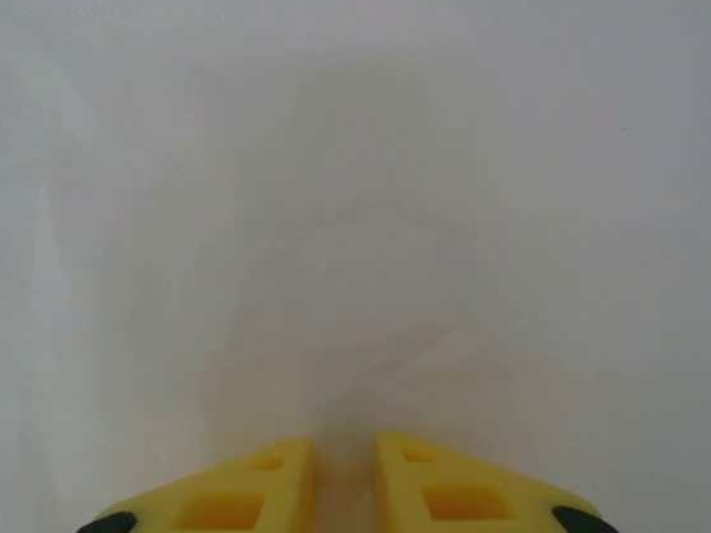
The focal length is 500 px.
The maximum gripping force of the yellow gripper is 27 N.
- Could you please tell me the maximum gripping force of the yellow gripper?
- It is 27 N.
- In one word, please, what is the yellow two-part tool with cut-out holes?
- Gripper
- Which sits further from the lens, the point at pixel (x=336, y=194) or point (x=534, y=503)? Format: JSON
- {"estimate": "point at pixel (x=336, y=194)"}
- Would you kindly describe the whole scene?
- A pair of yellow gripper fingers with cut-out holes and dark parts at their outer edges reaches in from the bottom of the photo. Beyond them is a plain, pale greyish-white surface with soft shadows and faint creases, and it fills the rest of the view.
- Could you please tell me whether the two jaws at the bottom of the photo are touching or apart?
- The two jaws are slightly apart, with a narrow gap between them.
